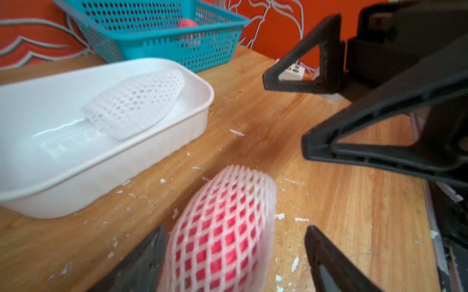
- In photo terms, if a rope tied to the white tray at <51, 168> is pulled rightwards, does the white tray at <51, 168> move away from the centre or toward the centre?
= toward the centre
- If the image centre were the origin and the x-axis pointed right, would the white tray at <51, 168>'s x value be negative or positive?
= negative
